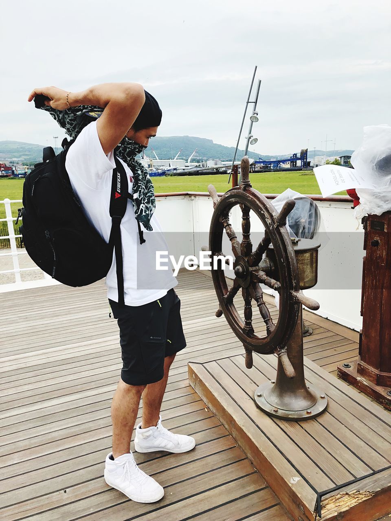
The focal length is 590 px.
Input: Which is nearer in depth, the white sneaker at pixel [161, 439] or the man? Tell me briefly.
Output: The man is nearer.
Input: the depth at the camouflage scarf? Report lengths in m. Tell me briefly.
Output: Roughly 2.42m from the viewpoint.
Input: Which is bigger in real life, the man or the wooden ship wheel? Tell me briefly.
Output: The man is larger.
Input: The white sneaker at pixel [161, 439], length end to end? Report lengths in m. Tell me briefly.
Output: Around 0.29m long.
